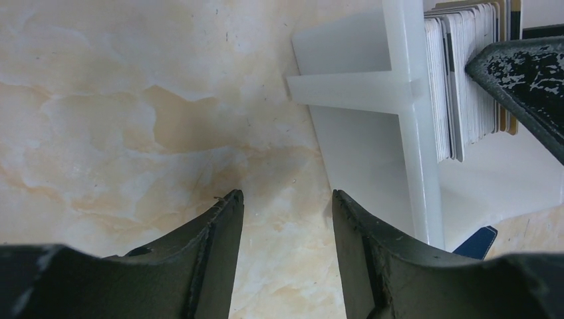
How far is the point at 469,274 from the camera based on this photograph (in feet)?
0.14

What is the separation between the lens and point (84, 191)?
11.9cm

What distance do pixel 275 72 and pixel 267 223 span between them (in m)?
0.08

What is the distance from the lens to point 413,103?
88mm

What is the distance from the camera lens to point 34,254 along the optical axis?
0.108 ft

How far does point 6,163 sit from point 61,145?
0.02 metres

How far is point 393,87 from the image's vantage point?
89 millimetres

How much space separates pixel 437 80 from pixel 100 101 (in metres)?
0.13

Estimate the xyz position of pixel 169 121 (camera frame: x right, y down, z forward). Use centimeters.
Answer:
(-5.3, -1.7, 12.9)

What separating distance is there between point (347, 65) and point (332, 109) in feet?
0.11

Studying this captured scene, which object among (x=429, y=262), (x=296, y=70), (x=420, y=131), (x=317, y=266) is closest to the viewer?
(x=429, y=262)

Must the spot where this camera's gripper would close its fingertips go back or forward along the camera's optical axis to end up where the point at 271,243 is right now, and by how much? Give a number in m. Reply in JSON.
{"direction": "forward", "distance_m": 0.021}

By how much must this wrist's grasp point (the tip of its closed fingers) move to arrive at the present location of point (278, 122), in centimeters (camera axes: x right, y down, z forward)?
(-0.4, -3.9, 0.6)

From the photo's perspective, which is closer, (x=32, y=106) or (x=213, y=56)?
(x=32, y=106)

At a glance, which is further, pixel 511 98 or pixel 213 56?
pixel 213 56

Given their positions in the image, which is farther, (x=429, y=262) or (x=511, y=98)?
(x=511, y=98)

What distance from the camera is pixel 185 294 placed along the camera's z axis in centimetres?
6.7

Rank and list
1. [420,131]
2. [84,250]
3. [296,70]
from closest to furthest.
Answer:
[420,131], [84,250], [296,70]

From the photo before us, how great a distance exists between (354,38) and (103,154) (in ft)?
0.37

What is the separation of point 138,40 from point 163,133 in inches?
1.56

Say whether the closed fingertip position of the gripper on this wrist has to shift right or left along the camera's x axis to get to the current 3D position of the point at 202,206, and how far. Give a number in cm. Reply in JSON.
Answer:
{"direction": "left", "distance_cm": 4.3}

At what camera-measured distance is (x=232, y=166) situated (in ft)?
0.49

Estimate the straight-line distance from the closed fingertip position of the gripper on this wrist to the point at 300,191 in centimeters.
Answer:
2.5

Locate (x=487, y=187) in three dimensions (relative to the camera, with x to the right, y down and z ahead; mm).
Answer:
(139, 20, 197)

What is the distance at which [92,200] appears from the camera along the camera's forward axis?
4.78 inches

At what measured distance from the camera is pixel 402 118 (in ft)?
0.30

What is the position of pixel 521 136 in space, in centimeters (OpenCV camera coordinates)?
(14.2, -1.4, 17.2)
